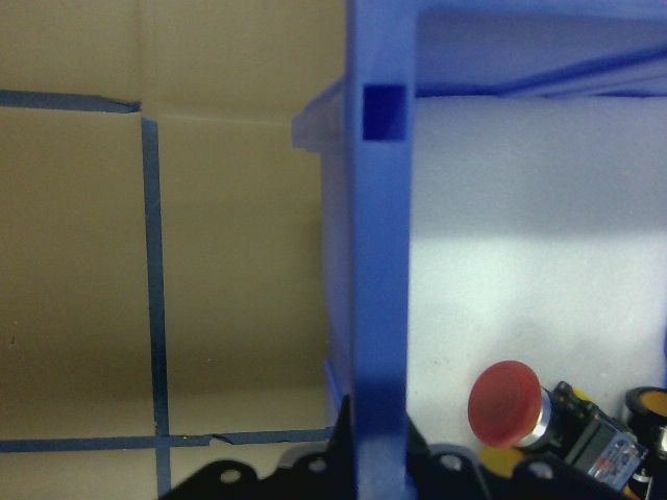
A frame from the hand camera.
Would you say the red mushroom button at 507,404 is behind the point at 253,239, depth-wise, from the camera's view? no
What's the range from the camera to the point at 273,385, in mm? roughly 357 millimeters
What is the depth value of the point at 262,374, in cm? roughly 35.4 centimeters
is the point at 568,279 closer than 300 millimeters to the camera yes
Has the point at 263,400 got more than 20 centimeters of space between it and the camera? yes
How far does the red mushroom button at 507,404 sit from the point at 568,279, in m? roughly 0.065 meters
